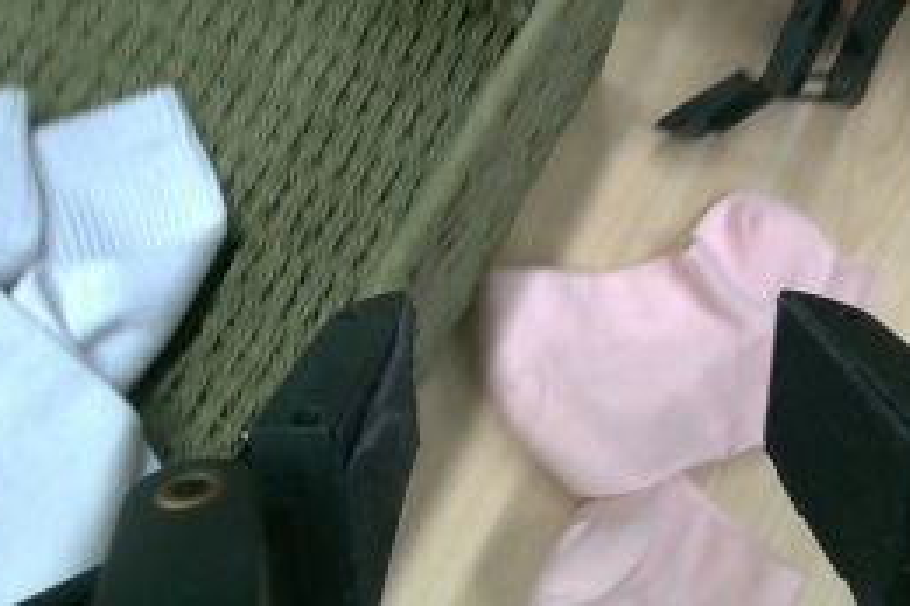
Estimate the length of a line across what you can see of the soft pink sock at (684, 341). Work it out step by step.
Actual size ≈ 15.5 cm
Edges: (503, 402), (878, 277)
Size in pixels = √((878 − 503)² + (402 − 277)²) = 395 px
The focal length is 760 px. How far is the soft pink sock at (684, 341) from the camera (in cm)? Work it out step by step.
Depth = focal length × actual size / size in pixels = 760 × 15.5 / 395 = 29.8 cm
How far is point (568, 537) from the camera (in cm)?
25.6
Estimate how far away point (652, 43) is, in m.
0.31
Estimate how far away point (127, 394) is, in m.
0.25
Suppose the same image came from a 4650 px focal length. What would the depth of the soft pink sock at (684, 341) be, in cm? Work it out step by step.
Depth = focal length × actual size / size in pixels = 4650 × 15.5 / 395 = 182.5 cm
